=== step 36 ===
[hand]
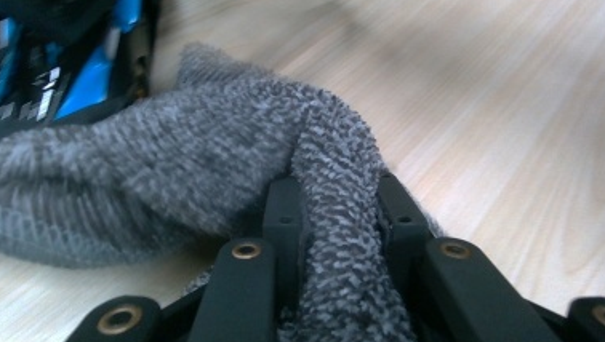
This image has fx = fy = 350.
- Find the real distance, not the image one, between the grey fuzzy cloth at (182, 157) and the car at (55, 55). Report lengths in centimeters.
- 7.4 cm
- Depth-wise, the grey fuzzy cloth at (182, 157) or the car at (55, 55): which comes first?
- the grey fuzzy cloth
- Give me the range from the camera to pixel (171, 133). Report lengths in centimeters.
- 8.5 cm
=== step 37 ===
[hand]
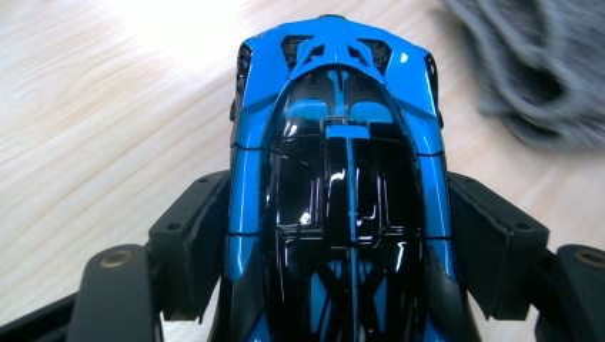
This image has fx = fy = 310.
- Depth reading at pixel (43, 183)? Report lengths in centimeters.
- 13.8 cm
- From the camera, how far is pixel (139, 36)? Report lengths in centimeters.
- 17.2 cm
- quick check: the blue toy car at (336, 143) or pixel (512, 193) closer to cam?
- the blue toy car at (336, 143)
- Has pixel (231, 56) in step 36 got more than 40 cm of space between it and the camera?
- no
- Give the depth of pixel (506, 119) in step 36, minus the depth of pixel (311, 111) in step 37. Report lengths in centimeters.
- 9.5 cm
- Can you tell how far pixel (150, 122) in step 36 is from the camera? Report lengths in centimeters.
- 8.6 cm
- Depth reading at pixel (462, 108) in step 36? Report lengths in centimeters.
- 17.9 cm
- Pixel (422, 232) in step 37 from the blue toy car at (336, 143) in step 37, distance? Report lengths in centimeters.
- 3.1 cm
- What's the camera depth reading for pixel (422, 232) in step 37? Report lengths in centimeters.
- 7.6 cm
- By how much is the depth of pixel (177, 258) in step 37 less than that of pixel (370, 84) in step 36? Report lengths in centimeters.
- 11.3 cm
